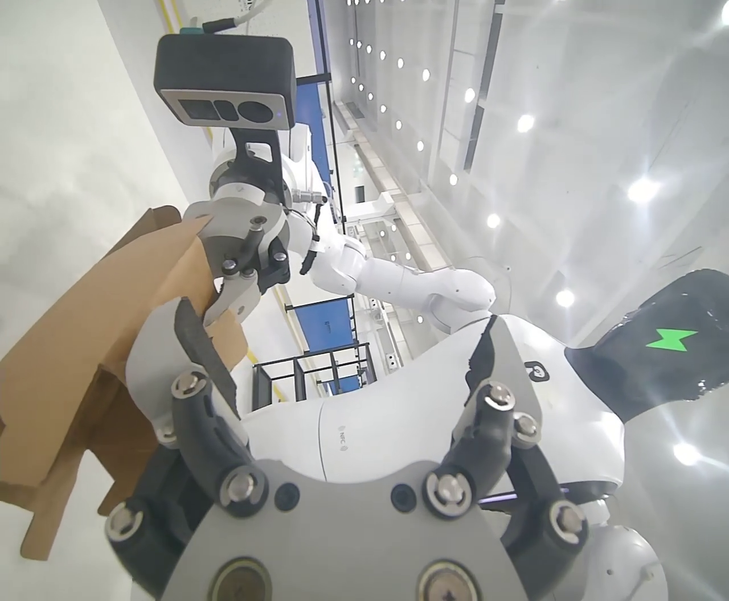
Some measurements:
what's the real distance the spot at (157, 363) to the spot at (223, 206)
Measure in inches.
6.2 in or so.
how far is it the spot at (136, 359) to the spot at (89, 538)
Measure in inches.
Somewhere around 11.8 in.
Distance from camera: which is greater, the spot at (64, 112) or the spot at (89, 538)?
Looks like the spot at (64, 112).
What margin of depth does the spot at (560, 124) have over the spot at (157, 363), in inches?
Just about 125.5 in.
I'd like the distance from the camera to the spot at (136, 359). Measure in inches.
2.9 in from the camera.
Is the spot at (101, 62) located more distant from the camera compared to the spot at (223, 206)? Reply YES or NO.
YES
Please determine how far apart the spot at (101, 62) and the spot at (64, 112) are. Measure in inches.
approx 5.5 in
